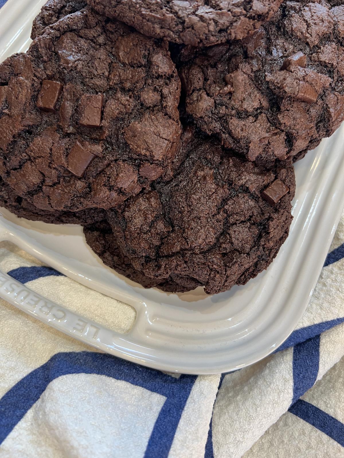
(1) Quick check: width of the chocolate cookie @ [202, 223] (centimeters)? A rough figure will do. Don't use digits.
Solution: ten centimetres
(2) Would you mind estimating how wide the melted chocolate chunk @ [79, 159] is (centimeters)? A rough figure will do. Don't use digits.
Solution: one centimetre
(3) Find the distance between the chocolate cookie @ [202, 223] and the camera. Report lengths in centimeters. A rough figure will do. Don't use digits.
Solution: nineteen centimetres
